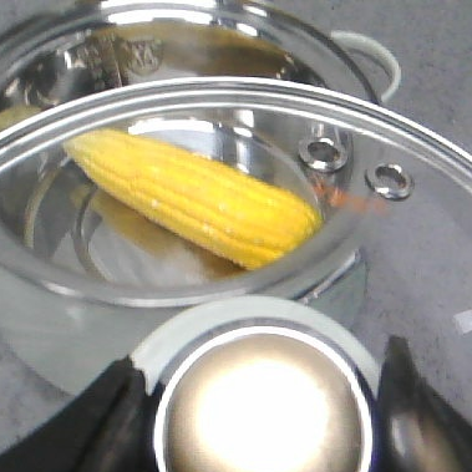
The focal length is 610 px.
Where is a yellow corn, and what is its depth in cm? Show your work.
Pixel: (239, 217)
Edge pixels: (171, 229), (204, 157)
Apparent size = √((204 − 171)² + (229 − 157)²) = 79 px
Physical size ≈ 4.3 cm
Depth = focal length × physical size / apparent size = 610 × 4.3 / 79 = 33.2 cm
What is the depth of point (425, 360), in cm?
40.6
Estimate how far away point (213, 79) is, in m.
0.210
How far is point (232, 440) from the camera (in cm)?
11.0
